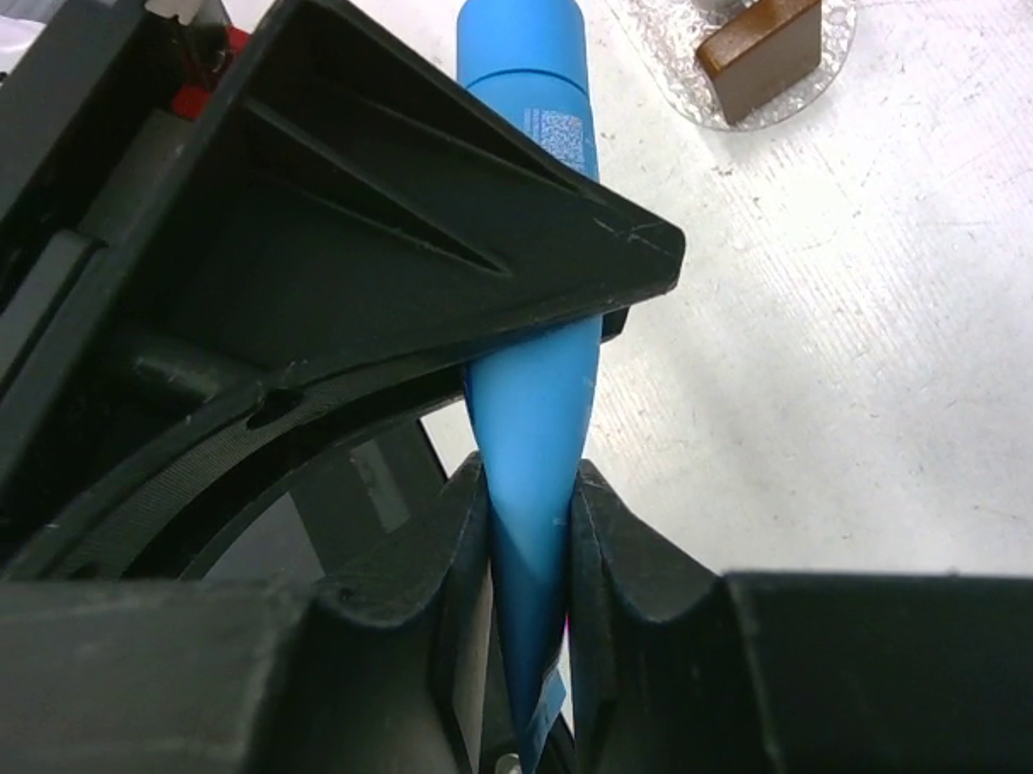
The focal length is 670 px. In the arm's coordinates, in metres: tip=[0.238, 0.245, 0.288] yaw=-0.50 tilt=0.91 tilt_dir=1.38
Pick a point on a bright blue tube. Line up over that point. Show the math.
Bright blue tube: at (520, 28)
Spot straight below the gripper: (704, 412)
Error right in the picture ~ 0.005 m (measured in the arm's xy plane; from this camera angle, the point appears left of the landing spot)
Error up in the picture ~ 0.089 m
Picture right, in the arm's axes = (cos(yaw), sin(yaw)) = (cos(-0.50), sin(-0.50)) = (0.878, -0.479)
Picture up, in the arm's axes = (-sin(yaw), cos(yaw)) = (0.479, 0.878)
Move = error right * picture right + error up * picture up = 0.005 * (0.878, -0.479) + 0.089 * (0.479, 0.878) = (0.047, 0.076) m
Goal = tip + move = (0.238, 0.245) + (0.047, 0.076) = (0.285, 0.321) m
Distance to move = sqrt(0.047**2 + 0.076**2) = 0.089 m
Lined up to begin with (within 0.02 m)? 0.089 >= 0.02, so no
